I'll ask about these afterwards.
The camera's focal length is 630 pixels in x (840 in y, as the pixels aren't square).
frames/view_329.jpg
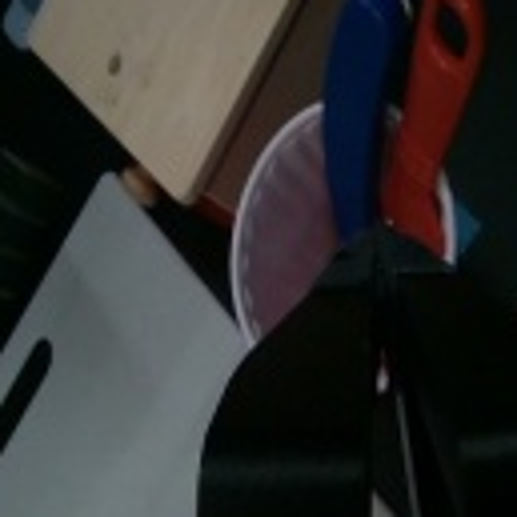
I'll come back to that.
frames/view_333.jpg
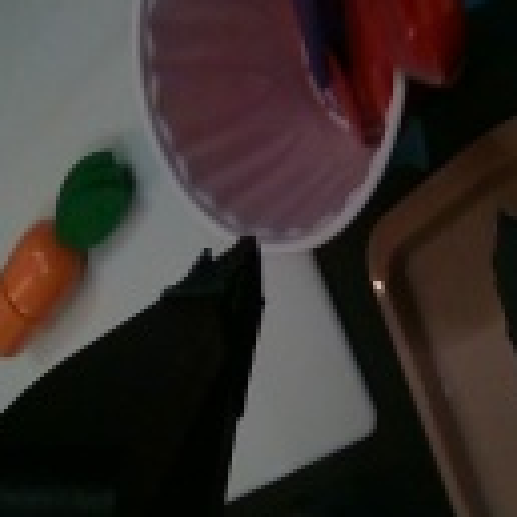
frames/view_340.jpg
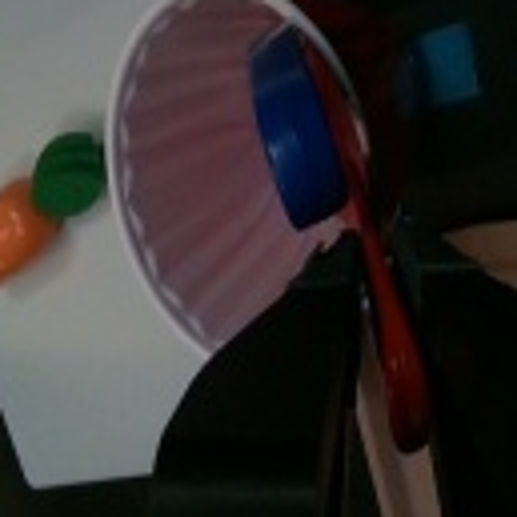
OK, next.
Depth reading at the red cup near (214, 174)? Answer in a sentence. The red cup near (214, 174) appears at a camera distance of 252 millimeters.
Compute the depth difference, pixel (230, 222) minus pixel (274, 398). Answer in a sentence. The difference in camera distance, pixel (230, 222) minus pixel (274, 398), is 171 millimeters.
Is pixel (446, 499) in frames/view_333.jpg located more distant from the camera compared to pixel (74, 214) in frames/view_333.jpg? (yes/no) No.
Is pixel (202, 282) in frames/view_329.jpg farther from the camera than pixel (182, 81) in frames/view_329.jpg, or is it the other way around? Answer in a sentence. Depth comparison of pixel (202, 282) in frames/view_329.jpg and pixel (182, 81) in frames/view_329.jpg: the farther is pixel (202, 282) in frames/view_329.jpg.
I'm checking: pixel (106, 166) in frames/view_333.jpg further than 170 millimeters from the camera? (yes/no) Yes.
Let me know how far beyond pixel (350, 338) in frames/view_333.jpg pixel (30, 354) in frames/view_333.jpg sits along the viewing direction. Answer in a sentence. The difference in camera distance, pixel (30, 354) in frames/view_333.jpg minus pixel (350, 338) in frames/view_333.jpg, is 118 millimeters.
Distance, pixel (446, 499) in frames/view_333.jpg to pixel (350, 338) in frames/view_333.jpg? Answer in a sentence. As the crow flies, pixel (446, 499) in frames/view_333.jpg to pixel (350, 338) in frames/view_333.jpg is 76 millimeters.
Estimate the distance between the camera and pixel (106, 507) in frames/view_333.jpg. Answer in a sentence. The z-distance from the camera to pixel (106, 507) in frames/view_333.jpg is 77 millimeters.
